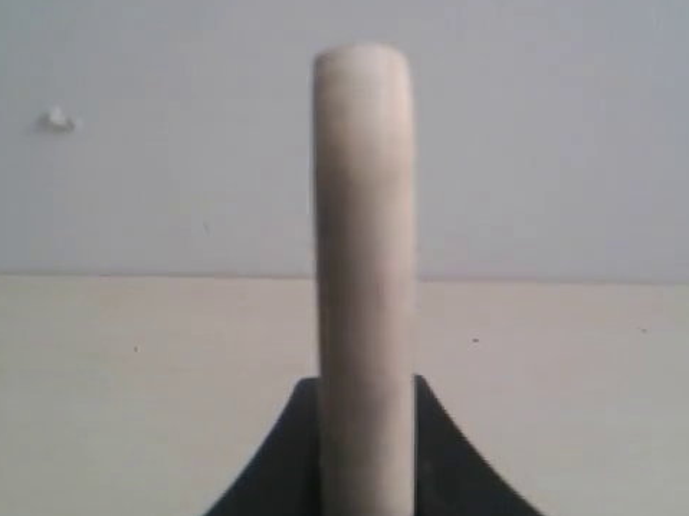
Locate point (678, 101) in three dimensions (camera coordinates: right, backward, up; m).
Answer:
(0.203, -0.430, 0.095)

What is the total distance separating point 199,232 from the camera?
513mm

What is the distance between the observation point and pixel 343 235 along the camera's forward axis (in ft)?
0.234

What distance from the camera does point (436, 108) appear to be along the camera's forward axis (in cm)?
44.3

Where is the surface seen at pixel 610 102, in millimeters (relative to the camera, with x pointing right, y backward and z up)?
(163, -433, 95)

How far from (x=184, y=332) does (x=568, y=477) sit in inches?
10.37

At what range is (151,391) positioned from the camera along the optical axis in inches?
17.87

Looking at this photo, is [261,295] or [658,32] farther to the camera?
[261,295]

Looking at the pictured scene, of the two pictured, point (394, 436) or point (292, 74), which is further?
point (292, 74)

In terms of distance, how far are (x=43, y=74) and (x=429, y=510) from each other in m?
0.436

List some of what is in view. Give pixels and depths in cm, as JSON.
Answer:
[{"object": "paint brush", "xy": [363, 246], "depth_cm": 7.1}]

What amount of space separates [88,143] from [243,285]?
0.488 ft

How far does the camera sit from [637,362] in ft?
1.513

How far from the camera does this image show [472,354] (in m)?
0.471

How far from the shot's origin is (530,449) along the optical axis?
1.350ft

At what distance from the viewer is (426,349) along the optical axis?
0.475 m

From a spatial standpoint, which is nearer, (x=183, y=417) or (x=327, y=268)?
(x=327, y=268)

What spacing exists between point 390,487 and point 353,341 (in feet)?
0.058
